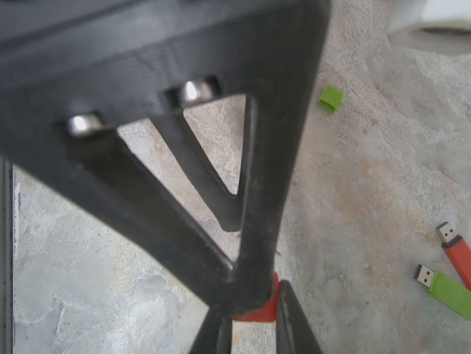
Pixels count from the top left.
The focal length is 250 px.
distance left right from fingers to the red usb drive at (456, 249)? right: 0.169 metres
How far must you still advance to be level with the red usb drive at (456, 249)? roughly 0.088 metres
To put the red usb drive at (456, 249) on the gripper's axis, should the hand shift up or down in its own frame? down
